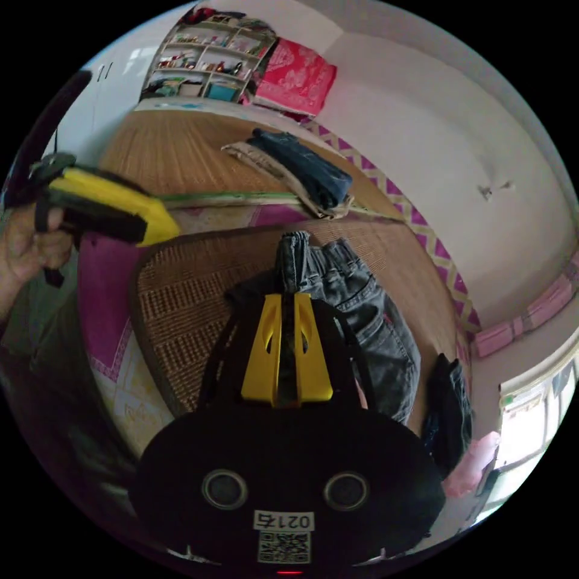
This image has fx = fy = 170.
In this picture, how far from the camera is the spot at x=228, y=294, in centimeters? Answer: Roughly 20.3 centimeters from the viewpoint.
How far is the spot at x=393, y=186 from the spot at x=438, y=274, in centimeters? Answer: Best guess: 96.1 centimeters.
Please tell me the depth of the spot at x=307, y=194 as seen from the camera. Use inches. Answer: 15.9 inches.
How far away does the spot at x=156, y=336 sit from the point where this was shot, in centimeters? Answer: 14.2 centimeters from the camera.
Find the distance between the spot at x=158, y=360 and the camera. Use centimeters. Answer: Roughly 13.4 centimeters.
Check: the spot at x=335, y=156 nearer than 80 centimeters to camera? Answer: No
